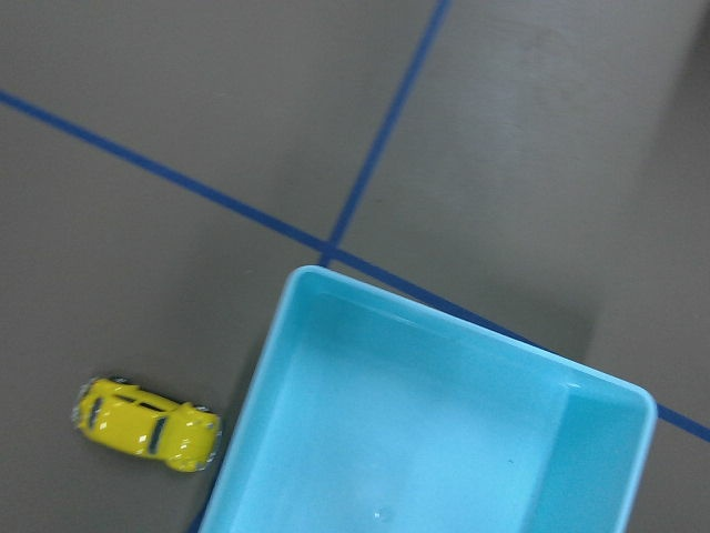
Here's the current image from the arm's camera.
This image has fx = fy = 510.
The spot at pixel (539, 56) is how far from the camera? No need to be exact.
around 0.44 metres
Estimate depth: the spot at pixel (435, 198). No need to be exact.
around 0.43 metres
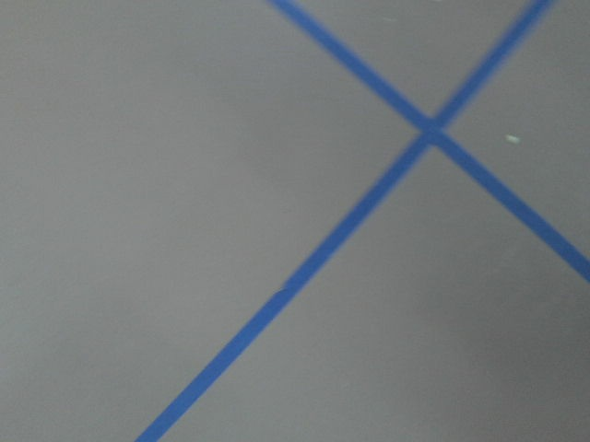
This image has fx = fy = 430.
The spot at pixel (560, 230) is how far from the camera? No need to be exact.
around 0.26 metres
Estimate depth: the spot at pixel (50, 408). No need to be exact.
around 0.27 metres
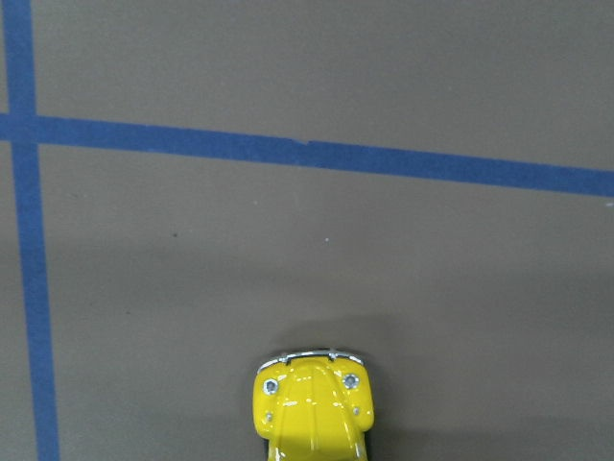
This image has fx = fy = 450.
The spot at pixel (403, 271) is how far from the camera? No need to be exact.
around 0.18 metres
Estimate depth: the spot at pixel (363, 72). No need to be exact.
around 0.16 metres
